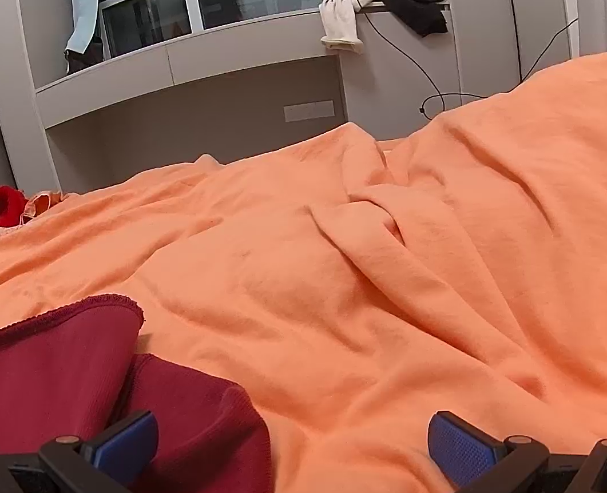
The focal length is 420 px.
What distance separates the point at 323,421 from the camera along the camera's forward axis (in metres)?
0.188

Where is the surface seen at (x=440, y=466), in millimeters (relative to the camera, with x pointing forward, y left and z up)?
(125, -47, -73)

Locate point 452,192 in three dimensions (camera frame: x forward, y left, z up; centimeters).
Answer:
(28.4, -10.4, 4.0)

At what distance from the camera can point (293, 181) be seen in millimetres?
478

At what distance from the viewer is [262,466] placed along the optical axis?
14.5 cm

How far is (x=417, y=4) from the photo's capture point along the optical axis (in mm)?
1407

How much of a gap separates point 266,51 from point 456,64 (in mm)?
735

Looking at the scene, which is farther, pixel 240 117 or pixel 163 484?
pixel 240 117

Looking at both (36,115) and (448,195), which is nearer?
(448,195)

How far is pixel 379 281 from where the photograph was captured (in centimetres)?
23.3

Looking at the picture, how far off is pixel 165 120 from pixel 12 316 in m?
2.014

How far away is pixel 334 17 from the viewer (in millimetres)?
1437

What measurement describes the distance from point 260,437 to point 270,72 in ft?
6.944

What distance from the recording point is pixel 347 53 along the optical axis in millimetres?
1530

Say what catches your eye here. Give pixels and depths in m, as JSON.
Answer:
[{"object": "orange sheet", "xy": [460, 287], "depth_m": 0.217}]

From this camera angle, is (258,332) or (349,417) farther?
(258,332)

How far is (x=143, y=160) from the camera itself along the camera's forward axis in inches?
87.32

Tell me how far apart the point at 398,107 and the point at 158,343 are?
154.7cm
